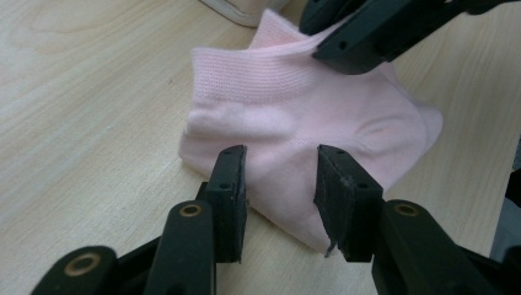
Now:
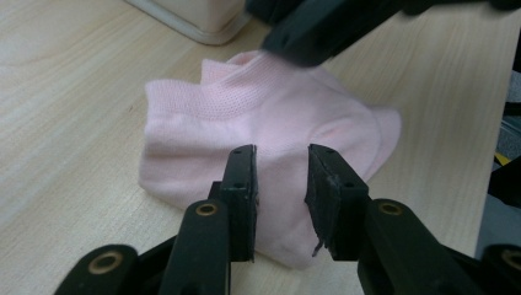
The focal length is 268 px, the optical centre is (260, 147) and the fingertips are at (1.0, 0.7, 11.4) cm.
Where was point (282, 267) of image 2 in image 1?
[305, 248]
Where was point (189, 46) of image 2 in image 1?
[227, 26]
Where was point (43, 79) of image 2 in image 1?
[89, 46]
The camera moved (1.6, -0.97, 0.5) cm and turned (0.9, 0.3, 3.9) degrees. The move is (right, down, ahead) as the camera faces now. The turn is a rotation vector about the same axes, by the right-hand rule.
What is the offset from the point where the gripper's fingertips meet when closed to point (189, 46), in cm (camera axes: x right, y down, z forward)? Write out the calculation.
In image 1: (227, 26)
Lens distortion: small
Without the rotation = (227, 26) rotated by (-0.9, -0.3, -3.9) degrees = (218, 33)
Parallax in x = 218 - 189 = 29 px
Pixels from centre = 218 - 260 = -42 px
Depth = (focal length * move right - pixels from centre * move ahead) / parallax = (268 * 1.6 - (-42) * 0.5) / 29 = (428.8 - (-21)) / 29 = 449.8 / 29 = 15.5 cm
Right of the camera = (x - centre x) * depth / focal length = (189 - 260) * 15.5 / 268 = -4.1 cm
Down from the camera = (y - centre y) * depth / focal length = (46 - 147) * 15.5 / 268 = -5.8 cm
Offset = (right, down, depth) - fingertips = (-4.1, -5.8, 15.5) - (1.0, 0.7, 11.4) = (-5.1, -6.5, 4.1) cm
Between the fingers? no
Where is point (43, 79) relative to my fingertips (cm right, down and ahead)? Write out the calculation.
In image 1: (89, 46)
Lens distortion: small
Without the rotation = (89, 46) rotated by (-0.9, -0.3, -3.9) degrees = (82, 62)
Parallax in x = 82 - 43 = 39 px
Pixels from centre = 82 - 260 = -178 px
Depth = (focal length * move right - pixels from centre * move ahead) / parallax = (268 * 1.6 - (-178) * 0.5) / 39 = (428.8 - (-89)) / 39 = 517.8 / 39 = 13.3 cm
Right of the camera = (x - centre x) * depth / focal length = (43 - 260) * 13.3 / 268 = -10.8 cm
Down from the camera = (y - centre y) * depth / focal length = (79 - 147) * 13.3 / 268 = -3.4 cm
Offset = (right, down, depth) - fingertips = (-10.8, -3.4, 13.3) - (1.0, 0.7, 11.4) = (-11.8, -4.1, 1.9) cm
Between the fingers? no
